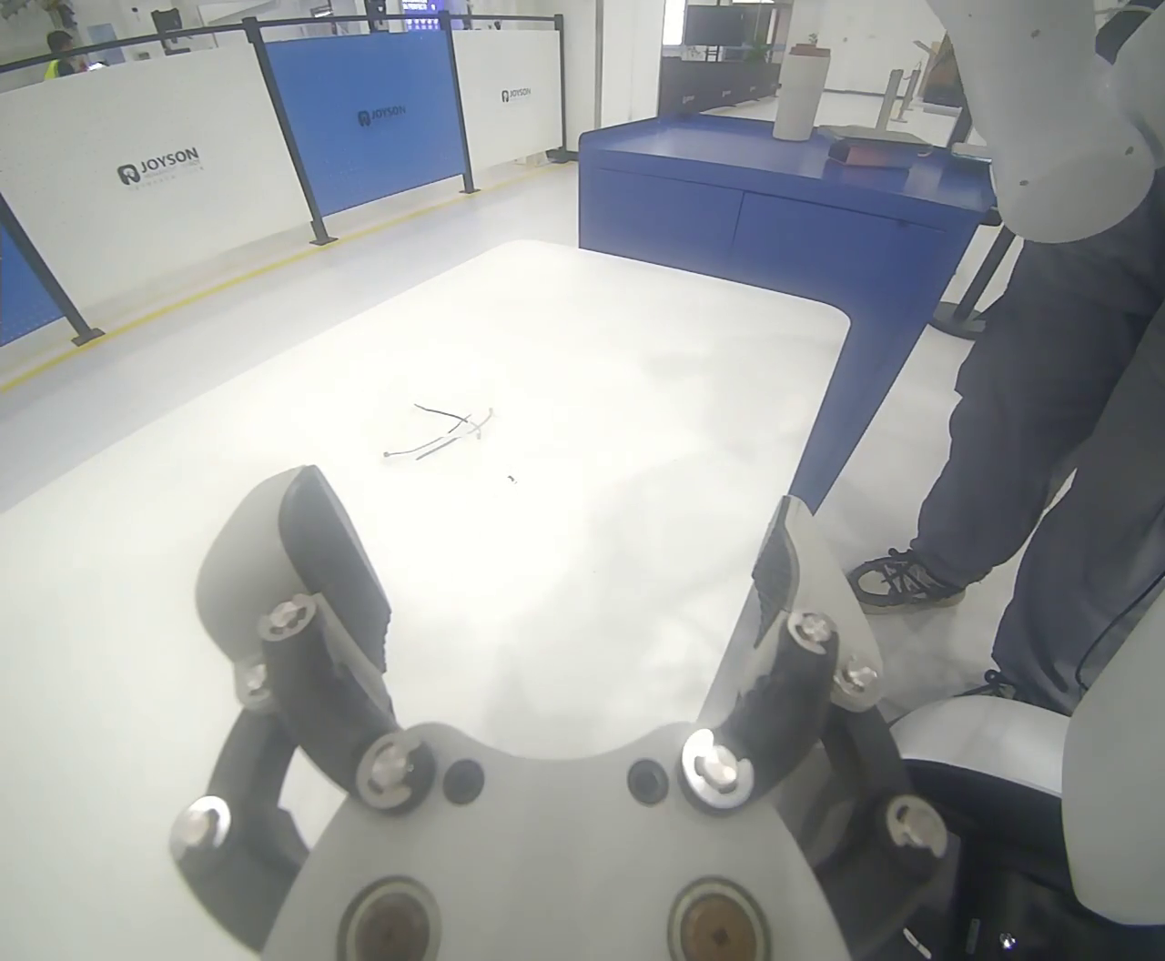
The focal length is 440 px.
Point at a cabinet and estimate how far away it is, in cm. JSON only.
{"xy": [772, 189], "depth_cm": 62.8}
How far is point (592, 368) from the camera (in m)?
0.513
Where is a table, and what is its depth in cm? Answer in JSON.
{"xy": [637, 362], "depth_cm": 52.0}
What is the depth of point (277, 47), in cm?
215.8
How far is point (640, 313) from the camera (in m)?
0.609
